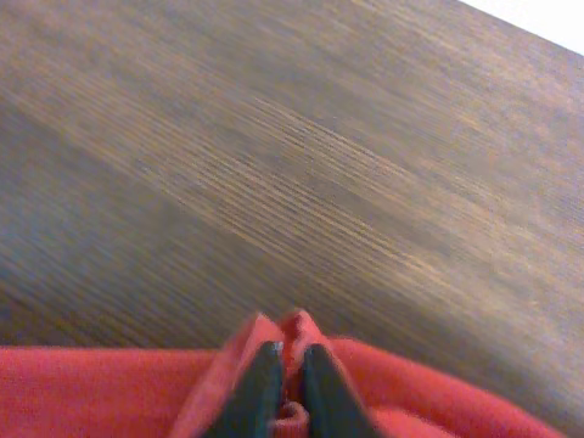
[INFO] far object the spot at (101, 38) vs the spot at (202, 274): The spot at (101, 38).
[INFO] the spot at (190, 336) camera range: 15.4 centimetres.
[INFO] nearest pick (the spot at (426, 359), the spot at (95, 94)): The spot at (426, 359).
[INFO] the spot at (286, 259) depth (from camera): 15.9 centimetres.
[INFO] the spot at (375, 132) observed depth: 17.1 centimetres.
